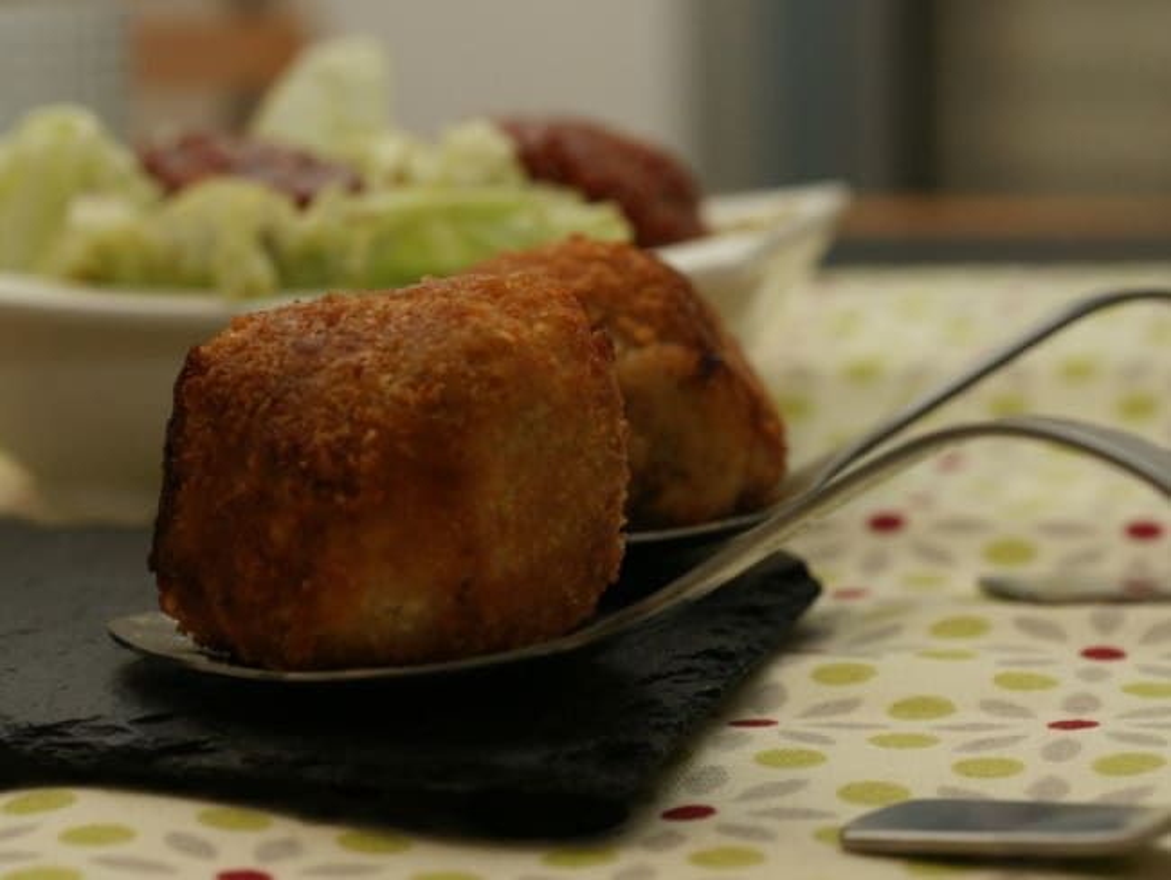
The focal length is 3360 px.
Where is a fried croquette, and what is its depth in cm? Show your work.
Pixel: (393, 476)
Endpoints: (152, 549), (620, 415)
Size in pixels = √((620 - 152)² + (549 - 415)²) = 487 px
True size ≈ 4.3 cm
Distance from the camera = focal length · true size / size in pixels = 3360 · 4.3 / 487 = 29.7 cm
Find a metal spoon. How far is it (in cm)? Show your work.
Pixel: (714, 568)
Endpoints: (130, 648), (1168, 453)
Size in pixels = √((1168 - 130)² + (648 - 453)²) = 1056 px
True size ≈ 9.6 cm
Distance from the camera = focal length · true size / size in pixels = 3360 · 9.6 / 1056 = 30.5 cm
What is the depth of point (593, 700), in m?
0.303
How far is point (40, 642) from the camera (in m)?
0.328
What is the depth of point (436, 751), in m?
0.289
